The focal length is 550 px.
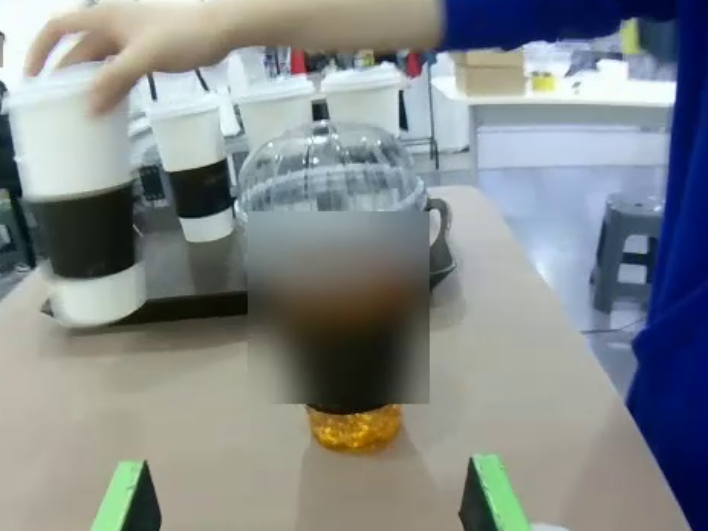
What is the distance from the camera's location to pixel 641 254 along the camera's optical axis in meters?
2.183

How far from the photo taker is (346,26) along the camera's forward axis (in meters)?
0.339

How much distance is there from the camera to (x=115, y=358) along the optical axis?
427 millimetres

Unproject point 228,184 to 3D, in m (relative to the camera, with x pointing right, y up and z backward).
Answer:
(-0.145, 0.096, -0.635)

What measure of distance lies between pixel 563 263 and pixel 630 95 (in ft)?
3.500

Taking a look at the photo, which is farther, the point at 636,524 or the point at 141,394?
the point at 141,394

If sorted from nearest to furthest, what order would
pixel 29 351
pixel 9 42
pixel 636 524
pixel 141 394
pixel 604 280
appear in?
pixel 636 524 → pixel 141 394 → pixel 29 351 → pixel 604 280 → pixel 9 42

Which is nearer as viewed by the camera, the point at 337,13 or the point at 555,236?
the point at 337,13

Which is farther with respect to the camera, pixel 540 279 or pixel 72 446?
pixel 540 279

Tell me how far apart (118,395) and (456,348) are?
25.3 cm

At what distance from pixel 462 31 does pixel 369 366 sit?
233 millimetres

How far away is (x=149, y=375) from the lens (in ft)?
1.313

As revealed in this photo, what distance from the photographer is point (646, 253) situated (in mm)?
2170

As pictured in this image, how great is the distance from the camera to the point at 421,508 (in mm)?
263

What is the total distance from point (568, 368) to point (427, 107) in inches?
159.95

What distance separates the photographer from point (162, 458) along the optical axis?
12.34 inches

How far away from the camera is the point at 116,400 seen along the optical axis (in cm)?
37.4

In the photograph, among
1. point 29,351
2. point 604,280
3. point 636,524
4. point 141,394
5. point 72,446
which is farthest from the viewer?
point 604,280

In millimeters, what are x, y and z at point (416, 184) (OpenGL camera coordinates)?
(29, 38, -258)

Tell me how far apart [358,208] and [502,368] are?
188 millimetres

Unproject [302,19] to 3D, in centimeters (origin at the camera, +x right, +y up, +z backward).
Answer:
(-3.1, 15.8, -33.1)

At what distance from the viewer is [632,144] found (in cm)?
423.0

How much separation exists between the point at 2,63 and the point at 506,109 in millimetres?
2544
